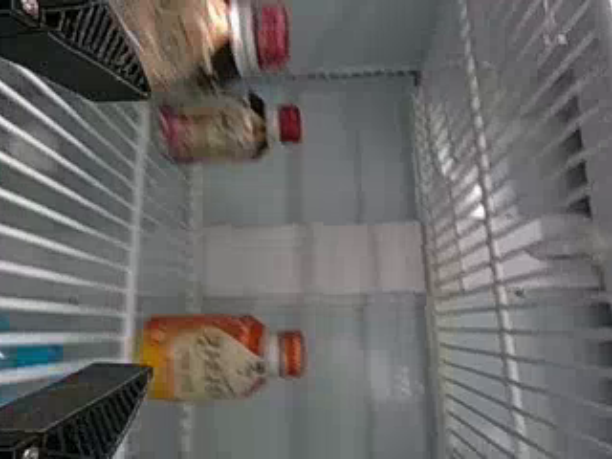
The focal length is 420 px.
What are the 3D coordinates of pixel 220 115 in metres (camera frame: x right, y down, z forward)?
(-0.076, -0.101, 0.369)

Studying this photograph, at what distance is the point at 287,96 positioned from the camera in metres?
0.56

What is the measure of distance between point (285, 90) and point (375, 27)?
0.15m

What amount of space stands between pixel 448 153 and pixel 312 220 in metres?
0.18

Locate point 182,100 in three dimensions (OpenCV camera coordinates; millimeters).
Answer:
(-80, -84, 268)

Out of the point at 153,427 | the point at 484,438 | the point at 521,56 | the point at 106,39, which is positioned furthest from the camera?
the point at 153,427

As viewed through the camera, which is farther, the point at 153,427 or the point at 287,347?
the point at 153,427

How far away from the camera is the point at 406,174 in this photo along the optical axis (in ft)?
1.76

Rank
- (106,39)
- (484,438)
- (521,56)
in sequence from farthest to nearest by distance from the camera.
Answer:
(484,438) → (521,56) → (106,39)

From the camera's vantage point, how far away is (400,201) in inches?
20.79

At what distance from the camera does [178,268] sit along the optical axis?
1.602 feet

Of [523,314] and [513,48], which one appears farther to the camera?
[523,314]

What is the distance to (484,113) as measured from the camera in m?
0.33

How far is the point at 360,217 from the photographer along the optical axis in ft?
1.72

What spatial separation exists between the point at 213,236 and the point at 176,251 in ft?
0.15

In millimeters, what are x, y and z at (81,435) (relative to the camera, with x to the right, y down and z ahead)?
(-69, 63, 127)

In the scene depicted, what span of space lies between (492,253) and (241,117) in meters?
0.24

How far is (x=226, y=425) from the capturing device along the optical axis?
474 millimetres

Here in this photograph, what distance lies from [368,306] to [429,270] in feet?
0.27

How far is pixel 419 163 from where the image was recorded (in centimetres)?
52.1

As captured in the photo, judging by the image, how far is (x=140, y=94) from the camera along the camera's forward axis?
17.4 cm

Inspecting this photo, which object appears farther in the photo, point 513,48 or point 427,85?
point 427,85

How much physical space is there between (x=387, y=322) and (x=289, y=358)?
0.20 meters
